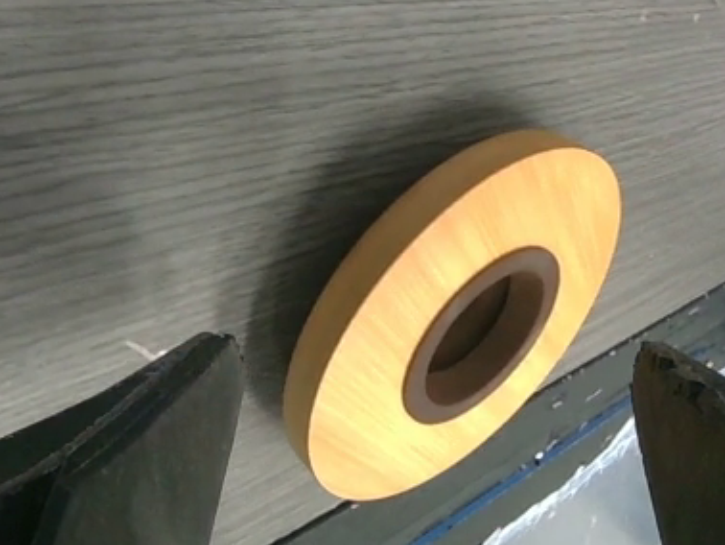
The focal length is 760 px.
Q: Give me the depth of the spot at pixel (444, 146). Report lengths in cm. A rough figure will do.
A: About 20 centimeters.
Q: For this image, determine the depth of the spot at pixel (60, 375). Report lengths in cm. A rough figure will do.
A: Roughly 16 centimeters.
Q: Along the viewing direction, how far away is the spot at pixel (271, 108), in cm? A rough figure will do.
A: 15 centimeters.
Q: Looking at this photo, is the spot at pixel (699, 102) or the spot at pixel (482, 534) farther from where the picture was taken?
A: The spot at pixel (482, 534) is more distant.
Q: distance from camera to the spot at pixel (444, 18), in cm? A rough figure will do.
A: Around 17 centimeters.
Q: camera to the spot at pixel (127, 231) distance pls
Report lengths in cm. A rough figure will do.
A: Depth: 15 centimeters.
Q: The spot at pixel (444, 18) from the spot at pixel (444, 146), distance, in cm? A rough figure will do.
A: Close to 4 centimeters.
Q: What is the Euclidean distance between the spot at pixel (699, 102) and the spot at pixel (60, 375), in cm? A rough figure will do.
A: I'd say 24 centimeters.
